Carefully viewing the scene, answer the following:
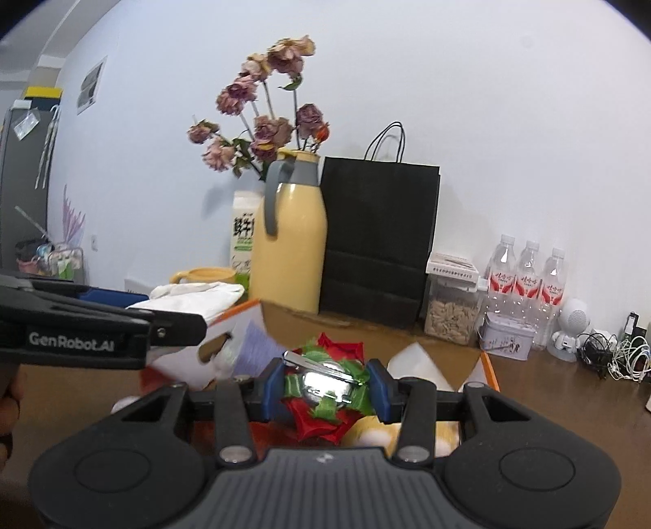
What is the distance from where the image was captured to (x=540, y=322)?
21.32 inches

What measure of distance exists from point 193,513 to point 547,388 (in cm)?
55.2

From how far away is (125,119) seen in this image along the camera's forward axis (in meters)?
1.00

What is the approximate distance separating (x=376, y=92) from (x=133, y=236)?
110.6cm

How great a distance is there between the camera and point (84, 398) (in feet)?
0.83

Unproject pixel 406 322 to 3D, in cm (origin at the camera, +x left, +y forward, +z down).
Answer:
(-16.2, 59.5, 5.7)

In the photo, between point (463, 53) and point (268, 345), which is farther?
point (463, 53)

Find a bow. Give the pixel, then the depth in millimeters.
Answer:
(326, 391), 132 millimeters

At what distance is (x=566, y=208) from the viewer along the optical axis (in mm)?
507

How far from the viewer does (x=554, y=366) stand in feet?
1.56

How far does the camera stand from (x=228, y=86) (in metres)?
0.48

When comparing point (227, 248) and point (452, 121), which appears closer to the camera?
point (452, 121)

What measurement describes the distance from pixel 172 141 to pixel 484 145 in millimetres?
1021

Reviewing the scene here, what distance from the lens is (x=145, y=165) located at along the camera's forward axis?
99.9cm

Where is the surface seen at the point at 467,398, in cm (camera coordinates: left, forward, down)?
(-4.4, 8.2, 3.2)

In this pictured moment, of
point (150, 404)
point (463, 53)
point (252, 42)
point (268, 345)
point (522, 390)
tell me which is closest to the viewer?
point (150, 404)

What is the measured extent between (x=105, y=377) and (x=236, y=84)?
0.56 meters

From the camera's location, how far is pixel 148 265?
3.594 feet
